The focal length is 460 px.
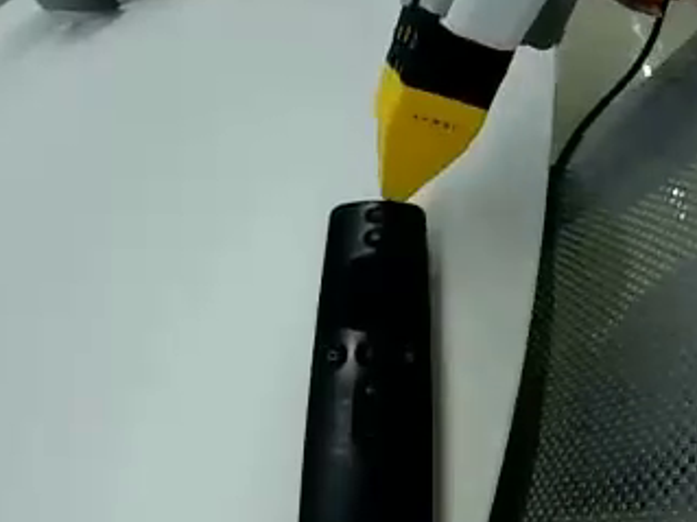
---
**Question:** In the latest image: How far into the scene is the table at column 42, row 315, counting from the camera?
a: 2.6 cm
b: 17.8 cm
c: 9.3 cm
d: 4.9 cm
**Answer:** b

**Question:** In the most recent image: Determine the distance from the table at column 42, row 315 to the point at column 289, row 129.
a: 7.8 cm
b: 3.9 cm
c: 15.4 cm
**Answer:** c

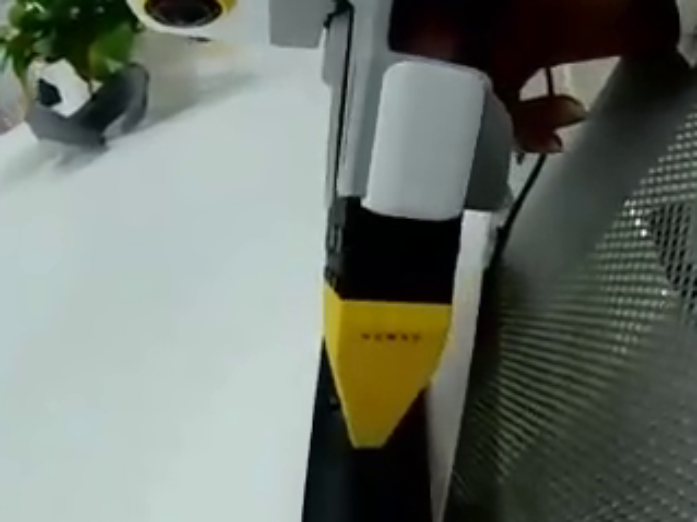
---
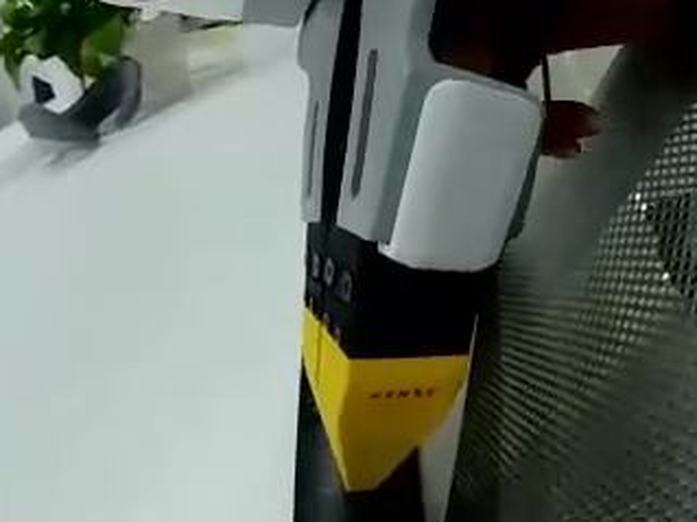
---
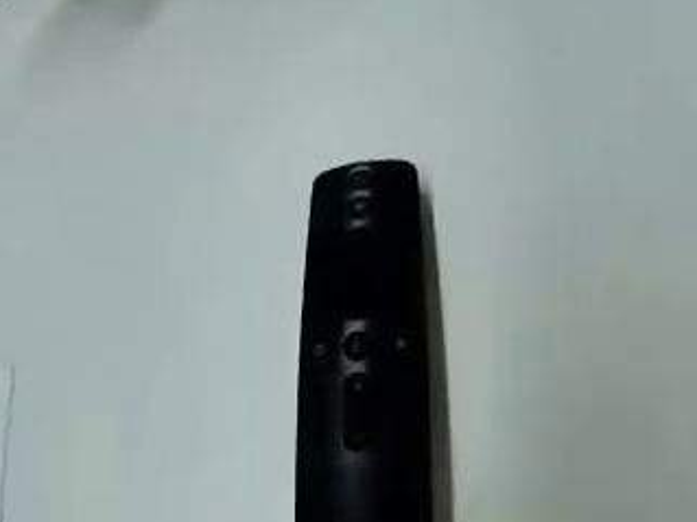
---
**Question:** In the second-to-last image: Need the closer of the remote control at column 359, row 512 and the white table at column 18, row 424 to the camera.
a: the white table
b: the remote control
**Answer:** b

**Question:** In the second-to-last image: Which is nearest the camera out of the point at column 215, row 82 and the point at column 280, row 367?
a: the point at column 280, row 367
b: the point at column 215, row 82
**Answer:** a

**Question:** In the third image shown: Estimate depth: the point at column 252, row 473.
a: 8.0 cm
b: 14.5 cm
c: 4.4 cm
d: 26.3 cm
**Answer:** b

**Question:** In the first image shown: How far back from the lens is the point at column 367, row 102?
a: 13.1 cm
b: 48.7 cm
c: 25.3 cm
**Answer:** c

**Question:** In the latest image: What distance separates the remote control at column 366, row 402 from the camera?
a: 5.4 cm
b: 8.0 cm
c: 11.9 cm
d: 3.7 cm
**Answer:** c

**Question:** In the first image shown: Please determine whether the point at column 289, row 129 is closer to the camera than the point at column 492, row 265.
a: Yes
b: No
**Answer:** b

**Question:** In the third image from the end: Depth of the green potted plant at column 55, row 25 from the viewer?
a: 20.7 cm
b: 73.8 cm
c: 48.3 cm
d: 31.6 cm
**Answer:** c

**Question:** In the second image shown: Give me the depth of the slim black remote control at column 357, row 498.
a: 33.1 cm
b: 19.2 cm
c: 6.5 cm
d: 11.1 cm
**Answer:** d

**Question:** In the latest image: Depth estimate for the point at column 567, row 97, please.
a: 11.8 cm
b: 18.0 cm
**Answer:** b

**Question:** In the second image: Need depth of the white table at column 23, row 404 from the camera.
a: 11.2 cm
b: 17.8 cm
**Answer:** b

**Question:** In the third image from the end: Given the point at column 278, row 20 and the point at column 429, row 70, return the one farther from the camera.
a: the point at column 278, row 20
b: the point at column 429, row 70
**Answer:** a

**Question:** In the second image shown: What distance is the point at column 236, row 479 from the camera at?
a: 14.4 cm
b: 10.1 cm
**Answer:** a

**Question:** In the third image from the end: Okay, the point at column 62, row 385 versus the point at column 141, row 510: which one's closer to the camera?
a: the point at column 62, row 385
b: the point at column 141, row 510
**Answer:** b

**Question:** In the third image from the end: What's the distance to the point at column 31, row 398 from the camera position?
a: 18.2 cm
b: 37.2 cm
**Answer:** a

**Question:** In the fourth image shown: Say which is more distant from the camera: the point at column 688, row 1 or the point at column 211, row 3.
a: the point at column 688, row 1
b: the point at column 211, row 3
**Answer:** b

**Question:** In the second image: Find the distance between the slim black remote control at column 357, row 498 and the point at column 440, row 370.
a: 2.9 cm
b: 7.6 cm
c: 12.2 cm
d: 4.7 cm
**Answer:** b

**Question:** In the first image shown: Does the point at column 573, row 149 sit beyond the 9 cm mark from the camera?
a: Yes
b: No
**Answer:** a

